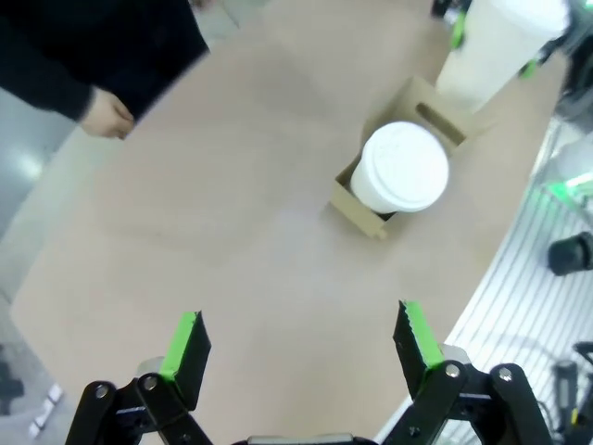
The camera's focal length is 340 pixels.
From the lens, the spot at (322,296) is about 46.0 cm away.
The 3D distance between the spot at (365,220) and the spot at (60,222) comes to 51.0 cm.
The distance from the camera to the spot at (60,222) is 49.3 cm.
